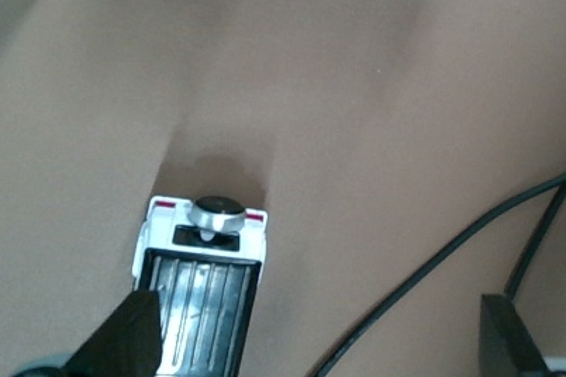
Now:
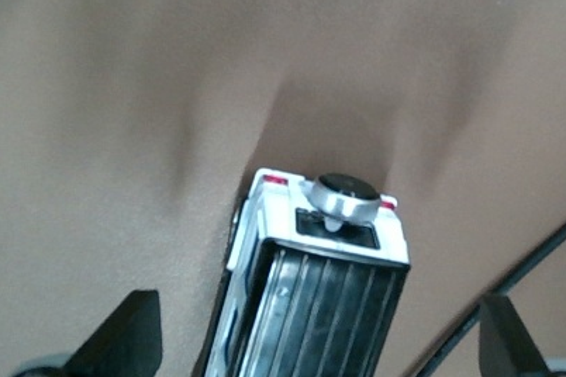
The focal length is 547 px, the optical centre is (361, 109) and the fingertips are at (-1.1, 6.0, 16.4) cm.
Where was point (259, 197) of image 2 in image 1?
[150, 218]
